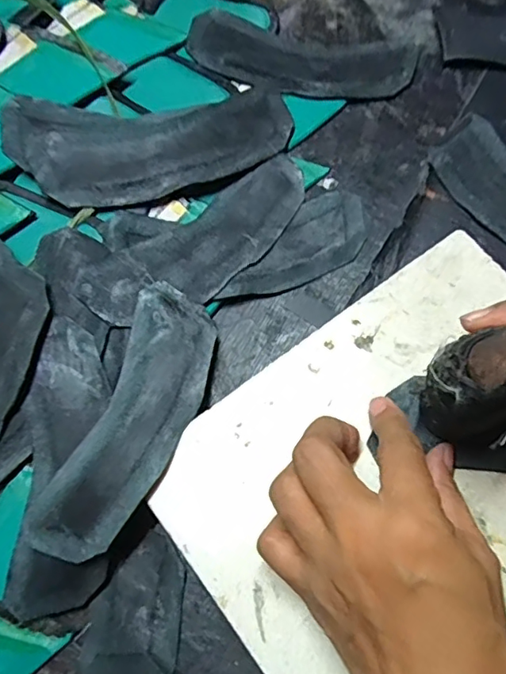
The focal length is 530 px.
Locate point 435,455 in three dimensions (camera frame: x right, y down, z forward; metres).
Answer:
(0.084, 0.055, 0.235)

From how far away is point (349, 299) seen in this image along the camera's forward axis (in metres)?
0.31

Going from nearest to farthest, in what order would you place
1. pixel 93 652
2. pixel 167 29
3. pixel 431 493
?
pixel 431 493
pixel 93 652
pixel 167 29

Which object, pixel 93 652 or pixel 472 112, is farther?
pixel 472 112

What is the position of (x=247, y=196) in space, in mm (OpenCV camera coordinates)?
(-2, -82, 334)

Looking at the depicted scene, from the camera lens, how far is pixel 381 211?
33.2cm

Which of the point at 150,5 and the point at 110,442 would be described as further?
the point at 150,5

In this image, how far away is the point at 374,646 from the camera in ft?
0.59

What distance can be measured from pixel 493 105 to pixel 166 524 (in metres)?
0.32

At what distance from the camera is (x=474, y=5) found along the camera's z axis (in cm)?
38.0

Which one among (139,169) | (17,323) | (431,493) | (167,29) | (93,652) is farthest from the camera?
(167,29)

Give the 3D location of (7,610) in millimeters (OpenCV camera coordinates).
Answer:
(-119, 133, 254)

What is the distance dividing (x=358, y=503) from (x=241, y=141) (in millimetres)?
237

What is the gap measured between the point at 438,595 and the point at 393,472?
0.05 meters

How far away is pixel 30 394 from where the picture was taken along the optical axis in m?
0.28

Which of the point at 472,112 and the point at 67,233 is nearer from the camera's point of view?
the point at 67,233

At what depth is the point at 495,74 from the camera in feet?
1.18

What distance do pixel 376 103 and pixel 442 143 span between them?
2.04 inches

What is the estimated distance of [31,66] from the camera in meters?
0.36

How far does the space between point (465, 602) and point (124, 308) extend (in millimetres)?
223

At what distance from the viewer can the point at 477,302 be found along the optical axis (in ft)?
0.92

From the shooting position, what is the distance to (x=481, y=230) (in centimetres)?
31.5

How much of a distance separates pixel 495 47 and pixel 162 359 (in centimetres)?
29.2
